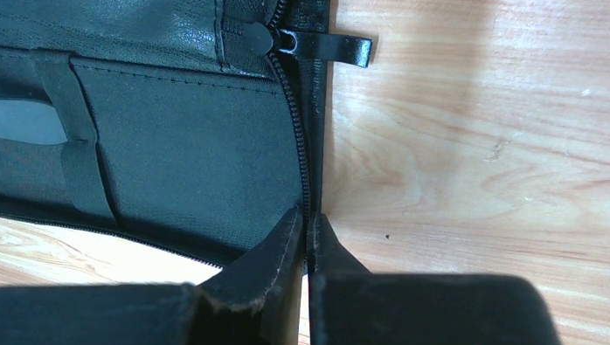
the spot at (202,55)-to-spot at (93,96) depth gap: 0.028 meters
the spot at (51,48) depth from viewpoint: 0.154 meters
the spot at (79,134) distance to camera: 0.171 meters
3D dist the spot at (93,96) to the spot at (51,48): 0.024 meters
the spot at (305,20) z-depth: 0.114 meters
